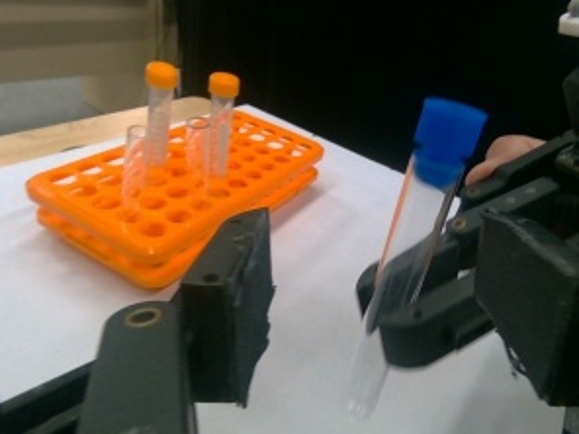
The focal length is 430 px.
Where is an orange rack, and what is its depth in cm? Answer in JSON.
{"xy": [149, 243], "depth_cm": 27.1}
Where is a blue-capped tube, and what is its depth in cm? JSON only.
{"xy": [452, 122], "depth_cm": 10.7}
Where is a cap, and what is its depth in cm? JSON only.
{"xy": [161, 73], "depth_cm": 29.8}
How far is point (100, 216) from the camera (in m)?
0.28
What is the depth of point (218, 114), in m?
0.32
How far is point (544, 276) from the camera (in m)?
0.08
